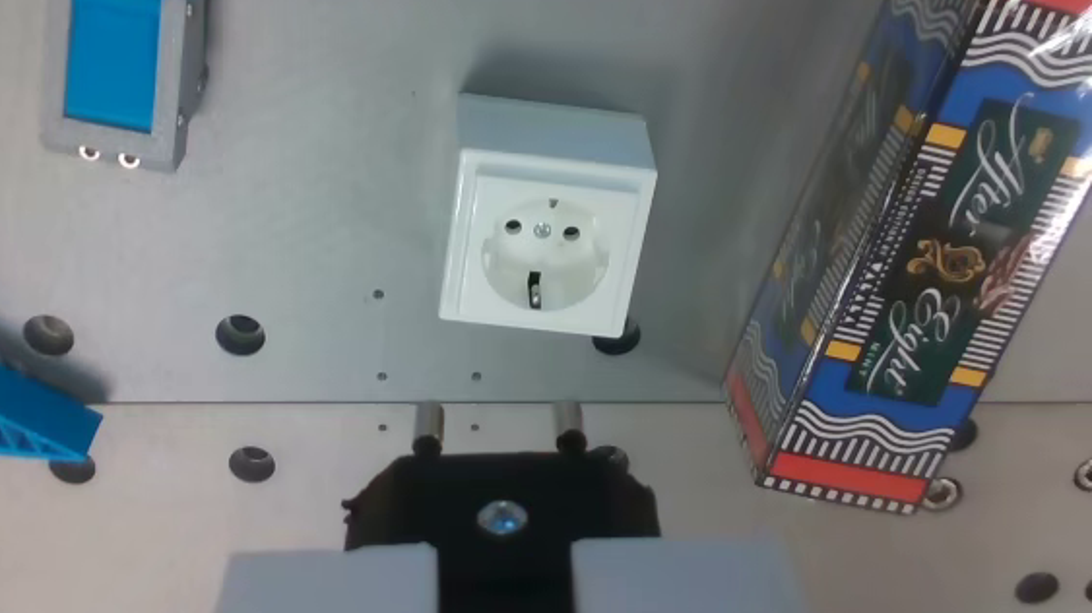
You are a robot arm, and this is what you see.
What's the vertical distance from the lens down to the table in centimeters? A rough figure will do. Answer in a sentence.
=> The camera is at 37 cm.
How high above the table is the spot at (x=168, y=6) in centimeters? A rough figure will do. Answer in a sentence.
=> It's 4 cm up.
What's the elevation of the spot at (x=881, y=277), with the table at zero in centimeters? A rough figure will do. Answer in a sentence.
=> Its height is 6 cm.
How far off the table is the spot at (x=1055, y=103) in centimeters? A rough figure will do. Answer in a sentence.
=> It's 6 cm up.
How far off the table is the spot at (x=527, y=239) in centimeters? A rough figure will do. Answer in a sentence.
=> It's 3 cm up.
